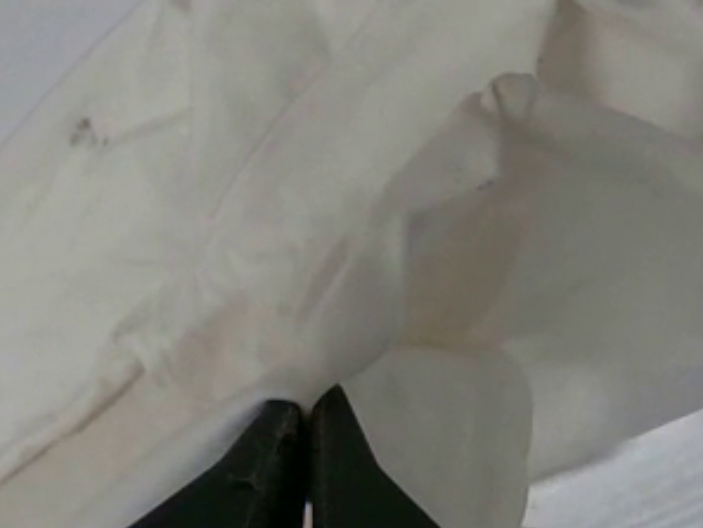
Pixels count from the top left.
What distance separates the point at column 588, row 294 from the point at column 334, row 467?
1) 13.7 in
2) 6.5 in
2)
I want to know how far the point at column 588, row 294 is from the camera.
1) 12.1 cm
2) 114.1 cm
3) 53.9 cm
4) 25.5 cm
4)
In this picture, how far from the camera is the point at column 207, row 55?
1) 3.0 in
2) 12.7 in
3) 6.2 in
2)
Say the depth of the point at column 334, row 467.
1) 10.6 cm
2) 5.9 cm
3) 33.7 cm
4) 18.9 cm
1)
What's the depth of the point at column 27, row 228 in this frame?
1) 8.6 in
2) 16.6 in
2)
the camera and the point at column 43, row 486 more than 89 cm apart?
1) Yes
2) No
2)
